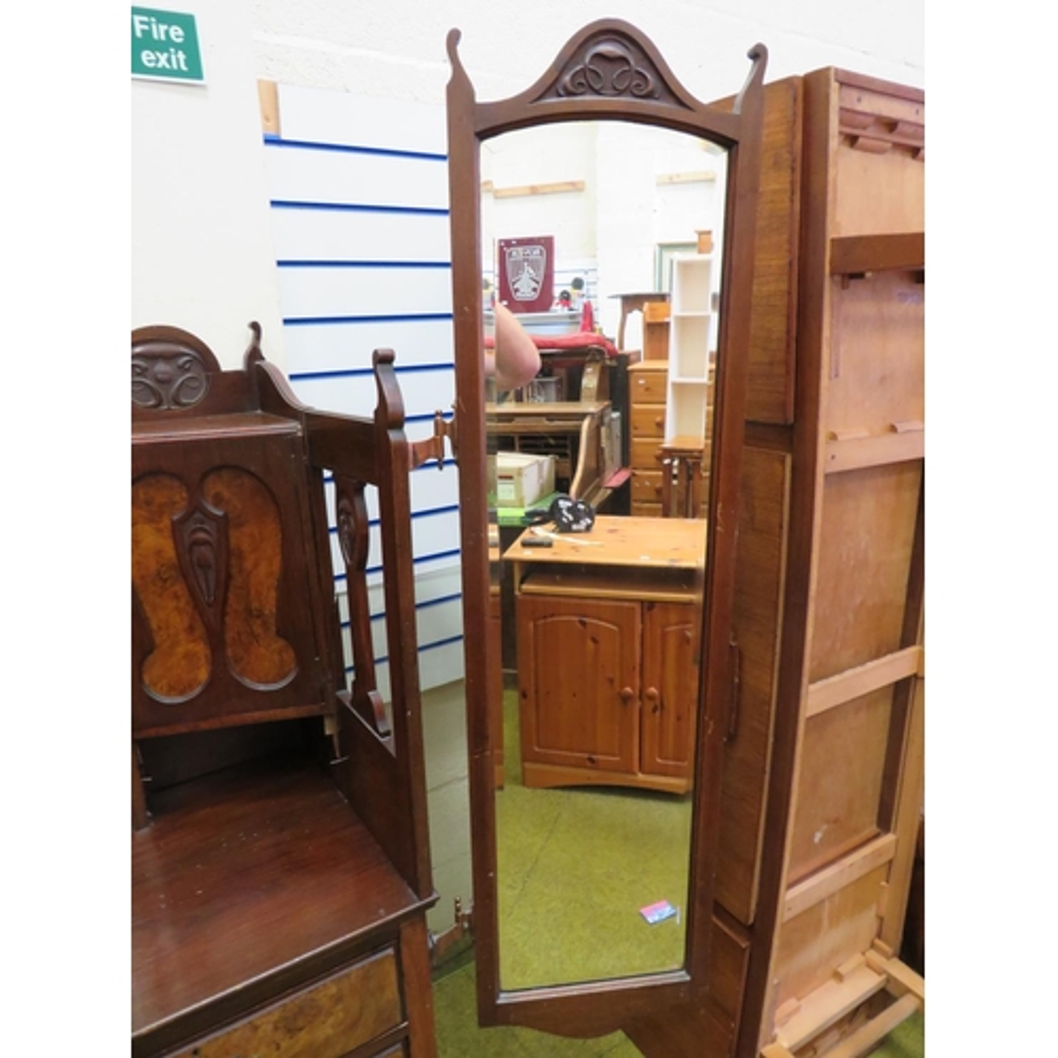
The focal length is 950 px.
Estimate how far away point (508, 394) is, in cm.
147.8
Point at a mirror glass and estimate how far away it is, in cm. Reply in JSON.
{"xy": [640, 553], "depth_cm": 168.6}
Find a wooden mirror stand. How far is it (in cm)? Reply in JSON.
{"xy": [737, 130], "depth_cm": 136.8}
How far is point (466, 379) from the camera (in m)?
1.357
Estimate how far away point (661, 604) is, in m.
1.687
